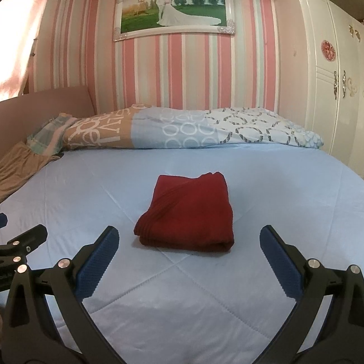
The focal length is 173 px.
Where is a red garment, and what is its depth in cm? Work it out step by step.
Location: (187, 212)
Edges: (141, 215), (232, 211)
Size in pixels = sqrt((232 - 141)^2 + (215 - 211)^2) = 91 px
Physical size ≈ 20.7 cm
Distance from the camera = focal length * physical size / size in pixels = 173 * 20.7 / 91 = 39.4 cm
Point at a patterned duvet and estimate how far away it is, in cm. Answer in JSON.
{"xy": [187, 129], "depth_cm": 94.1}
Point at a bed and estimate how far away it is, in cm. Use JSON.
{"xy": [313, 196], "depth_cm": 50.8}
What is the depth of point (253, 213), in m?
0.46
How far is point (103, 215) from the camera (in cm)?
45.1
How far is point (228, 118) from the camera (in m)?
1.09
